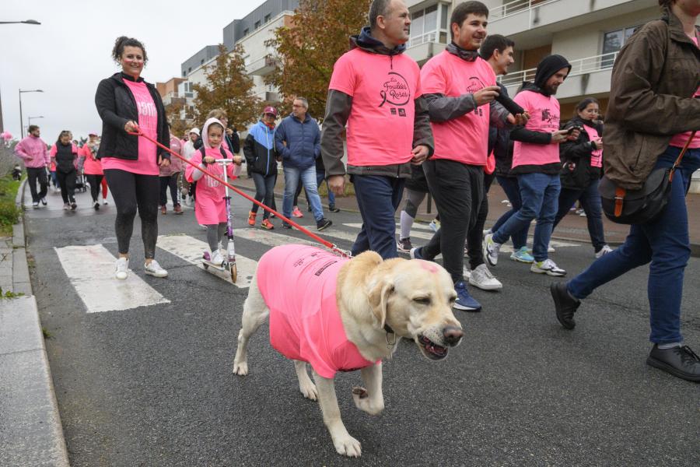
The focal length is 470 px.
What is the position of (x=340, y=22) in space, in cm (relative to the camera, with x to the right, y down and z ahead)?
(-35, -770, 1706)

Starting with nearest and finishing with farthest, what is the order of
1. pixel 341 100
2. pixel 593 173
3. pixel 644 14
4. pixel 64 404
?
pixel 64 404
pixel 341 100
pixel 593 173
pixel 644 14

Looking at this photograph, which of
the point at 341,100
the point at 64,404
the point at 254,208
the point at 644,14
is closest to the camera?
the point at 64,404

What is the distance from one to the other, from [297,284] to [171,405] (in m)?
0.98

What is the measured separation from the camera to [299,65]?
1778cm

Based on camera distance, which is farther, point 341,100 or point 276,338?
point 341,100

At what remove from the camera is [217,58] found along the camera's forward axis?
32.2 m

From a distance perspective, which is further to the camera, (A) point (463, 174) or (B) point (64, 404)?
(A) point (463, 174)

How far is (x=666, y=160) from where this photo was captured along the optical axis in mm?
2826

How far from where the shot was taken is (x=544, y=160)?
5.00 metres

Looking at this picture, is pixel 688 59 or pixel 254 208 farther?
pixel 254 208

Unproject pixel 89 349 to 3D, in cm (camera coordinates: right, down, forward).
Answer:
(-179, 80, 322)

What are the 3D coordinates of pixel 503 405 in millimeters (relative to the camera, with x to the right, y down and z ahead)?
(819, 914, 2494)

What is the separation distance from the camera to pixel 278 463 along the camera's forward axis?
2008mm

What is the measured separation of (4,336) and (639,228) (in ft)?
13.8

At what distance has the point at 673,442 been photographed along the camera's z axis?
2.17 m

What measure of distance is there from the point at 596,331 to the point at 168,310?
3487 mm

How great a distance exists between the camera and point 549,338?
3467mm

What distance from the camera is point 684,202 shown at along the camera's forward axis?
9.31 feet

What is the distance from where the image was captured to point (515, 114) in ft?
13.6

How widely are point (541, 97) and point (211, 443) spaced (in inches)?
185

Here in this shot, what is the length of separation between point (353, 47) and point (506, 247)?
4914mm

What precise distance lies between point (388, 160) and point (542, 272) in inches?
124
